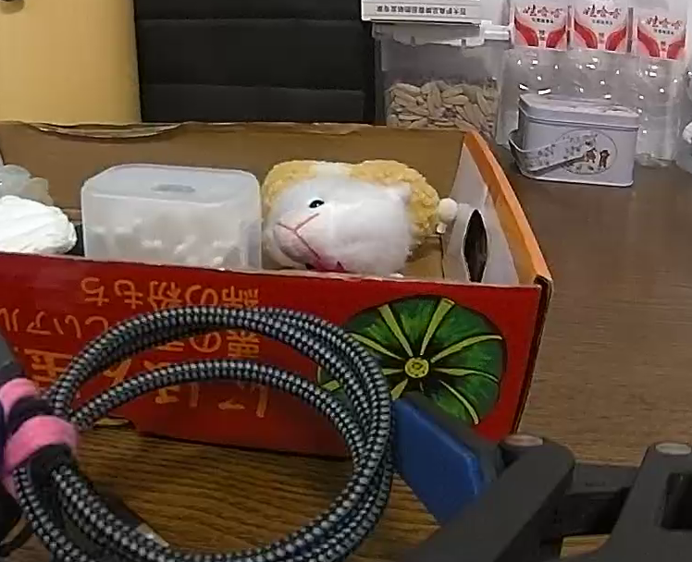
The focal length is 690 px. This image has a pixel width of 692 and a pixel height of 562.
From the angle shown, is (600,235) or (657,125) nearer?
(600,235)

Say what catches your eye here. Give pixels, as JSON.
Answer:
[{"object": "coiled braided black-and-grey cable", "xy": [226, 460]}, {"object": "clear plastic lidded tub", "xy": [170, 211]}]

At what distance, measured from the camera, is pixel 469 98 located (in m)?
0.566

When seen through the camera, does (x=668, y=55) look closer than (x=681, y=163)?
Yes

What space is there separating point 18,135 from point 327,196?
0.253 metres

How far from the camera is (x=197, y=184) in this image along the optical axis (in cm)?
24.7

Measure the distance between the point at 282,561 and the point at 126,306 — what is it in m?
0.126

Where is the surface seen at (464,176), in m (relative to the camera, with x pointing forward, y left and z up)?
(0.390, -0.069, 0.059)

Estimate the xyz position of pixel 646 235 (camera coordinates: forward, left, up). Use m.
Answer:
(0.464, -0.219, 0.029)

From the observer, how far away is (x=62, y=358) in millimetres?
225

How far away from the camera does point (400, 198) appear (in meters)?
0.310

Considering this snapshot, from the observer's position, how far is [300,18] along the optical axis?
1.875 feet

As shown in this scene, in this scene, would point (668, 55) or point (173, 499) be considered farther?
point (668, 55)

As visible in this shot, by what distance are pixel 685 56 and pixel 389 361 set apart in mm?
560

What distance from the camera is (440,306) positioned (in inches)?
8.08

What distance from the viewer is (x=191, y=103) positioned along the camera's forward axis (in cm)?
61.7

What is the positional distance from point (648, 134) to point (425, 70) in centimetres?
24.7

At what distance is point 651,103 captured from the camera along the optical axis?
2.017 ft
